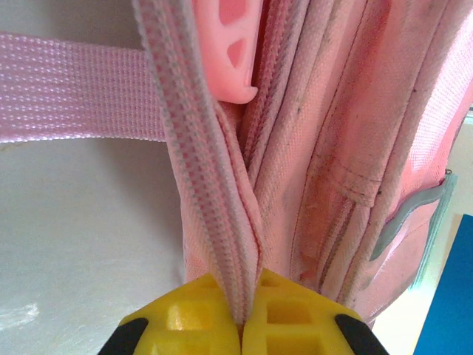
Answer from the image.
Prompt: A gripper heading camera-left to come level with the flat pink woven strap near column 74, row 89 halts here. Which error is this, stopped short or overshot?
(A) stopped short (B) overshot
Response: (A)

Prompt: Mirror this picture across its horizontal midline: is the flat pink woven strap near column 74, row 89 now left or right of centre?
(A) left (B) right
Response: (A)

